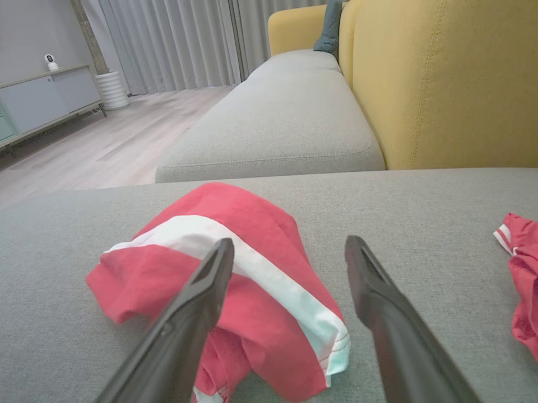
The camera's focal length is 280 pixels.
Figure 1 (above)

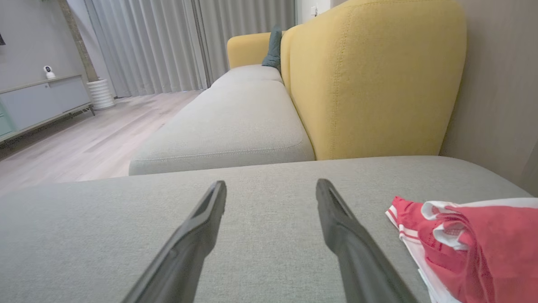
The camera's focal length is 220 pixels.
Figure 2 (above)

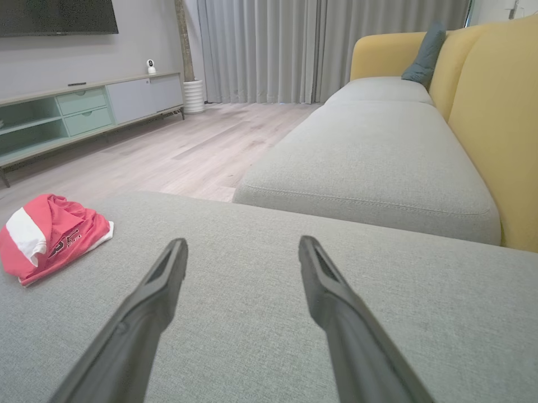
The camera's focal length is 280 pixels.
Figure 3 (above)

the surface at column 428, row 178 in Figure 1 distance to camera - 39 cm
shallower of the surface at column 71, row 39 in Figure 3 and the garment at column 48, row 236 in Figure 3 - the garment at column 48, row 236 in Figure 3
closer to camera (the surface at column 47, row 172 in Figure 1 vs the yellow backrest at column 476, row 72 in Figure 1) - the yellow backrest at column 476, row 72 in Figure 1
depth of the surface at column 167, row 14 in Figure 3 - 318 cm
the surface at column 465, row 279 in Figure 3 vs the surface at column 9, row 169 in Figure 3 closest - the surface at column 465, row 279 in Figure 3
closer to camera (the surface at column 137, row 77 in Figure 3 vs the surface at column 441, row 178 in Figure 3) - the surface at column 441, row 178 in Figure 3
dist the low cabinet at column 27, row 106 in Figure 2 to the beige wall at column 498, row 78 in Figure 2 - 308 cm
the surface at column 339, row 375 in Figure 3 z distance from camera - 7 cm
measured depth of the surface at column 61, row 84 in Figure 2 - 234 cm
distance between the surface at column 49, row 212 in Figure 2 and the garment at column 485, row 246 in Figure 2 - 57 cm
